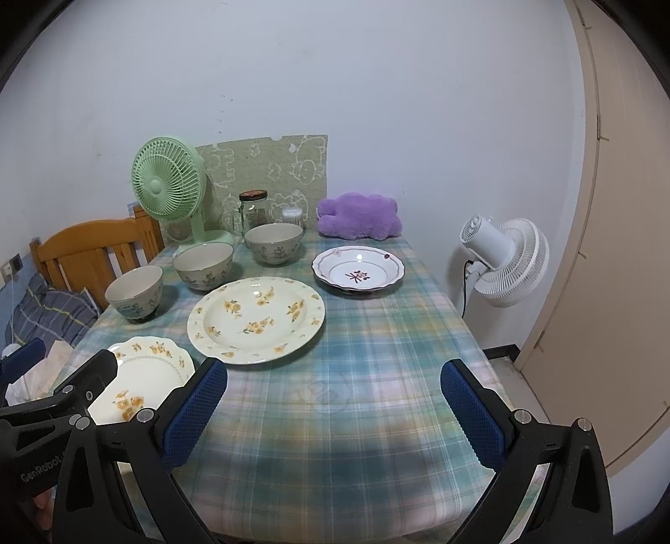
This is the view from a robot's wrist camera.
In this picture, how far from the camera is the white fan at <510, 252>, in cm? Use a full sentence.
In this image, the depth of the white fan at <510, 252> is roughly 60.4 cm.
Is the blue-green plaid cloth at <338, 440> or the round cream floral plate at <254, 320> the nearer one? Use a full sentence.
Weighing the blue-green plaid cloth at <338, 440> against the round cream floral plate at <254, 320> for camera distance, the nearer is the blue-green plaid cloth.
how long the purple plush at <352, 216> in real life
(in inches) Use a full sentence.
From one end to the other, the purple plush at <352, 216> is roughly 8.7 in.
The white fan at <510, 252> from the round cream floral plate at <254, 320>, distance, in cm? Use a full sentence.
The real-world distance between the white fan at <510, 252> and the round cream floral plate at <254, 320> is approximately 67.9 cm.
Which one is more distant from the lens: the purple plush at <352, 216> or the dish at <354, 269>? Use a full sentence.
Checking the purple plush at <352, 216> against the dish at <354, 269>, the farther from the camera turns out to be the purple plush.
